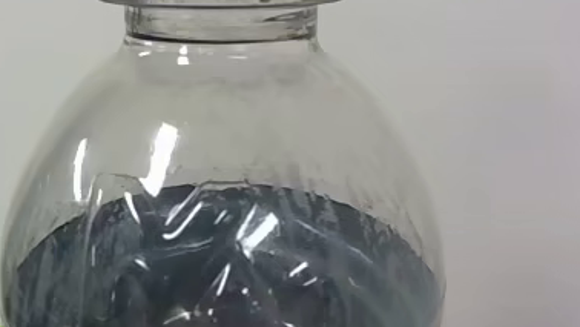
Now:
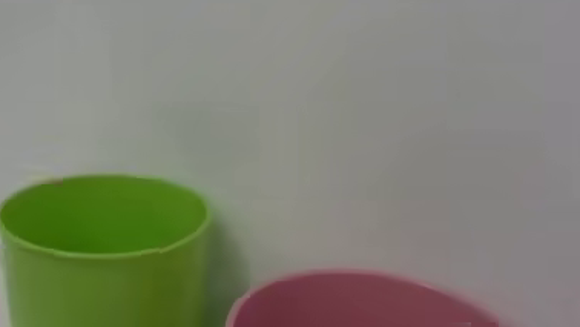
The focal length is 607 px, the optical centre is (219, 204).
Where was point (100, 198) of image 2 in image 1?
out of view
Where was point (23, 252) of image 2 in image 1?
out of view
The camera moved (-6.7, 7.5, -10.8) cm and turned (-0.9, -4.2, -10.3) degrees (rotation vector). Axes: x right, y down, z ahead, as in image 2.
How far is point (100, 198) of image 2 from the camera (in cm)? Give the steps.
In image 1: out of view, so can't triangulate
Estimated depth ≈ 53.4 cm
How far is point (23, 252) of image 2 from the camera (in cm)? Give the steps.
In image 1: out of view, so can't triangulate
Estimated depth ≈ 41.2 cm
